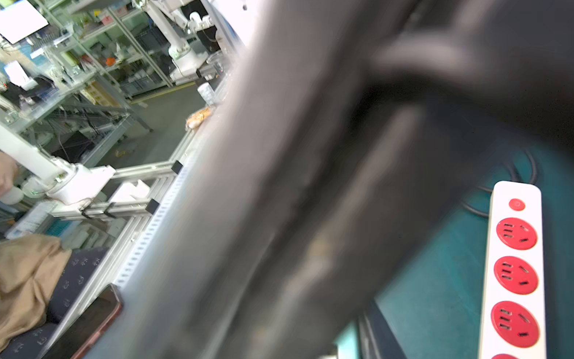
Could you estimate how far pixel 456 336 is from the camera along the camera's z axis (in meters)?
0.26

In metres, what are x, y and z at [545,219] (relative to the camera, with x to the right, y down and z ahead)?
(0.329, 0.047, 0.283)

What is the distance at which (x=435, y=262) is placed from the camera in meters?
0.31

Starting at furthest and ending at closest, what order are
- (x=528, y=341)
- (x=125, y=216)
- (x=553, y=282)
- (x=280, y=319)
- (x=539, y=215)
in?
1. (x=125, y=216)
2. (x=539, y=215)
3. (x=553, y=282)
4. (x=528, y=341)
5. (x=280, y=319)

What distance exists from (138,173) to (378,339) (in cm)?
83.6

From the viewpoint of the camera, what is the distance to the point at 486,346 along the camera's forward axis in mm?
231

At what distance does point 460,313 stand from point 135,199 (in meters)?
0.77

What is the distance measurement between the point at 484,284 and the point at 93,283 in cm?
74.6

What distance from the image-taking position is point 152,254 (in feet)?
1.87

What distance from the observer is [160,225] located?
619 millimetres

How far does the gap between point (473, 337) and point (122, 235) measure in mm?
737

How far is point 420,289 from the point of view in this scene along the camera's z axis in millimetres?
302

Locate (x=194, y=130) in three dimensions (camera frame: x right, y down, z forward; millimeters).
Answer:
(-312, -160, 873)

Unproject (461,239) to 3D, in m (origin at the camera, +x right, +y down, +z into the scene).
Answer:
(0.238, 0.076, 0.313)

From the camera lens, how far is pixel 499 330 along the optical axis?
231mm

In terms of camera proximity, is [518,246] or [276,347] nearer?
[276,347]

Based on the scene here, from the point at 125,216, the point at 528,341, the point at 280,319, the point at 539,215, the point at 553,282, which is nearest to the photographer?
the point at 280,319

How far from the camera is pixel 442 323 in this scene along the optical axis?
10.73 inches

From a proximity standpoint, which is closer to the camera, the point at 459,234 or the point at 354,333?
the point at 354,333

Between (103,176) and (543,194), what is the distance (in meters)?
1.05

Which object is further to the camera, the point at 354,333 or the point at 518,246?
the point at 518,246

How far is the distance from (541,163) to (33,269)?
47.48 inches

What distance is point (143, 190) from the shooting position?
72.7cm
